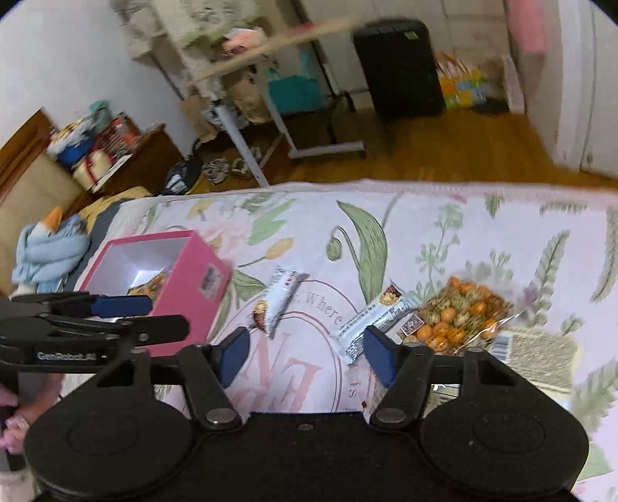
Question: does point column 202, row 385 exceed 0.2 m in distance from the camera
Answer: Nope

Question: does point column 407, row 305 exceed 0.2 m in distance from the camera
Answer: Yep

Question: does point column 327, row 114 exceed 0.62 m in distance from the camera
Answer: Yep

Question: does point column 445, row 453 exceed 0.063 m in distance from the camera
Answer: Nope

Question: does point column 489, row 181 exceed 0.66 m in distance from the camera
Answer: Yep

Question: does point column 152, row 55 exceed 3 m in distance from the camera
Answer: Nope

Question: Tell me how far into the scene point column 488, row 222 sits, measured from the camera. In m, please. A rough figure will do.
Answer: 0.33 m

